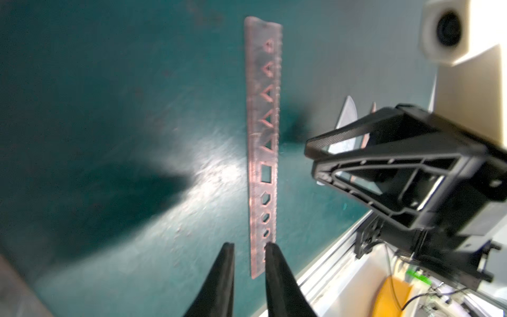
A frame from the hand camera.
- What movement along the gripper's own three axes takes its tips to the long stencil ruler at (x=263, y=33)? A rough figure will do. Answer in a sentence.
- The move that takes the tool tip to the long stencil ruler, in its own frame, is 1 centimeter right, 10 centimeters up and 8 centimeters forward.
